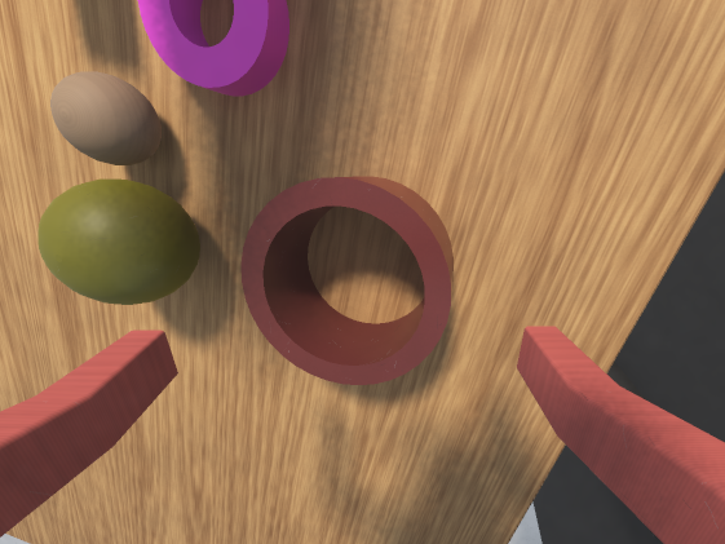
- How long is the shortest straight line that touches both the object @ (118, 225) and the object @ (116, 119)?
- 0.8 centimetres
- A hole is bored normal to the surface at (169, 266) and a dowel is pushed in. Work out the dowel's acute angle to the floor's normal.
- 77 degrees
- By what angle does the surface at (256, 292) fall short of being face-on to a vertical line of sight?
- 0 degrees
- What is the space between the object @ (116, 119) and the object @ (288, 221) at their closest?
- 8.0 centimetres
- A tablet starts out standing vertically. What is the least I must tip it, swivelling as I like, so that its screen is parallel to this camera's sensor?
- 67 degrees
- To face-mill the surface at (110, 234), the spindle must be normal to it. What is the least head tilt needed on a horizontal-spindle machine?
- 47 degrees
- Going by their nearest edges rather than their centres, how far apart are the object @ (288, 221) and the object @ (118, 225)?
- 4.4 centimetres
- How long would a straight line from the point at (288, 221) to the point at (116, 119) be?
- 10.1 centimetres
